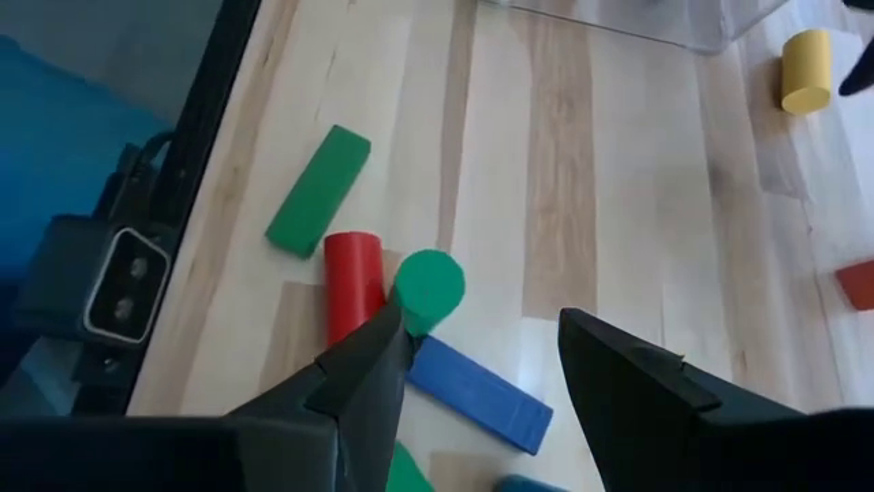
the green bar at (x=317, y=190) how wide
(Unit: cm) That'd be about 2.6 cm.
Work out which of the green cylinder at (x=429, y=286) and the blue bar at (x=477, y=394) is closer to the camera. Closer: the green cylinder
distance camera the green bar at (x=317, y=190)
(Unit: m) 0.237 m from the camera.
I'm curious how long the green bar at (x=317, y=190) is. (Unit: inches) I'd put the green bar at (x=317, y=190) at 3.0 in.
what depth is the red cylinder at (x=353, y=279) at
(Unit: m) Approximately 0.212 m.
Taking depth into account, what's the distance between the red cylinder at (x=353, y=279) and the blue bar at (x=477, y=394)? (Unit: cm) My estimate is 8.2 cm.
